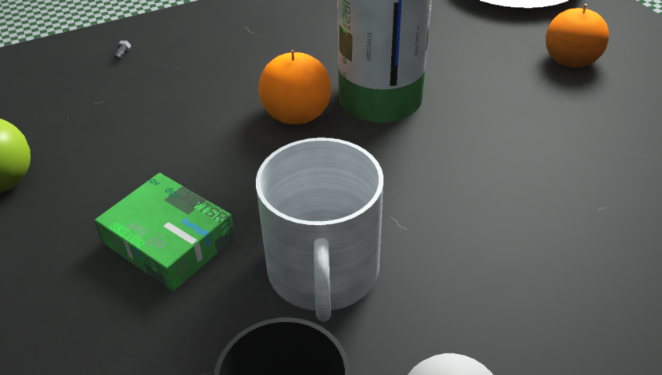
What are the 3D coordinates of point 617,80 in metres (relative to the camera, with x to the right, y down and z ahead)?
(0.307, -0.115, 0.715)

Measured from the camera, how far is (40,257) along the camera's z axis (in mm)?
549

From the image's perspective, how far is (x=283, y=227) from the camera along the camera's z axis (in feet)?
1.482

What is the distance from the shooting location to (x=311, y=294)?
1.616ft

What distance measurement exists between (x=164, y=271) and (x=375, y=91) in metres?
0.269

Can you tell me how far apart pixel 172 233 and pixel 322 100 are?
203mm

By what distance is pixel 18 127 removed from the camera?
2.215ft

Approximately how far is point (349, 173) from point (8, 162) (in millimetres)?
297

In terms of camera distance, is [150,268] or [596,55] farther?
[596,55]

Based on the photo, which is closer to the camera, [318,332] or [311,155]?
[318,332]

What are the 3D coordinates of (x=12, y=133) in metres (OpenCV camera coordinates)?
(-0.278, -0.047, 0.583)

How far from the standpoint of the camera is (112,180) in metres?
0.615

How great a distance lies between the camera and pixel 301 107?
0.631m

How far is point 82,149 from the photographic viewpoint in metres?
0.648

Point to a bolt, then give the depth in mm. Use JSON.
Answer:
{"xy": [122, 49], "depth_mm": 761}

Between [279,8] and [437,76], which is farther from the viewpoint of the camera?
[279,8]

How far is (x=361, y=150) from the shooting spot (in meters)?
0.493

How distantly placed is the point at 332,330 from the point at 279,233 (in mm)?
89
